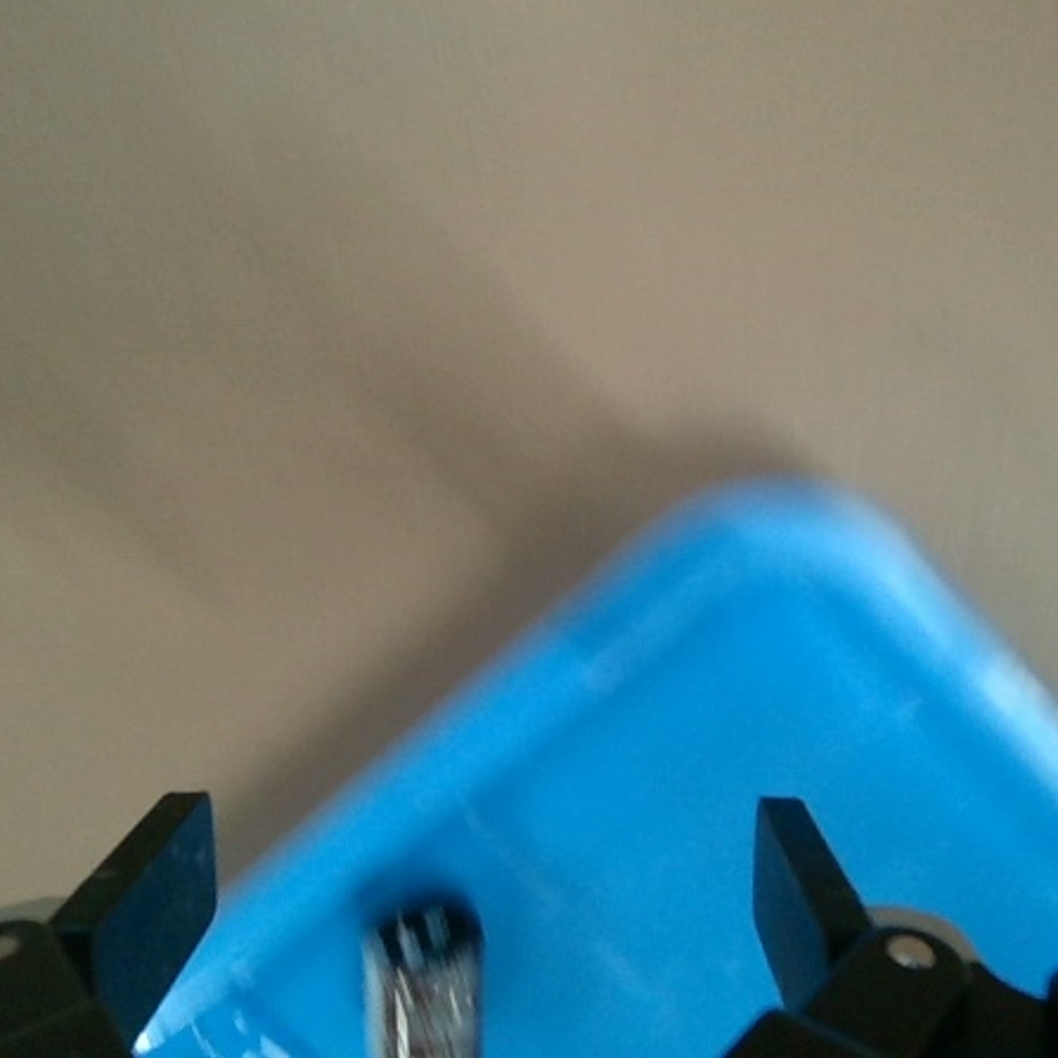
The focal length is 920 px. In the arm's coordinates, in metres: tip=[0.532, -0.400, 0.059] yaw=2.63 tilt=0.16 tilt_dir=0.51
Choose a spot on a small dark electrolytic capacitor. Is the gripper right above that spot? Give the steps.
Small dark electrolytic capacitor: at (424, 973)
Spot straight below the gripper: (504, 766)
Error right in the picture ≈ -0.022 m
Error up in the picture ≈ -0.061 m
Picture right, in the arm's axes = (cos(yaw), sin(yaw)) = (cos(2.63), sin(2.63)) = (-0.872, 0.490)
Picture up, in the arm's axes = (-sin(yaw), cos(yaw)) = (-0.490, -0.872)
Move = error right * picture right + error up * picture up = -0.022 * (-0.872, 0.490) + (-0.061) * (-0.490, -0.872) = (0.049, 0.042) m
New position = tip + move = (0.532, -0.400) + (0.049, 0.042) = (0.581, -0.358) m
Distance to move = sqrt(0.049^2 + 0.042^2) = 0.065 m
Lined up (within 0.02 m)? 0.065 >= 0.02, so no
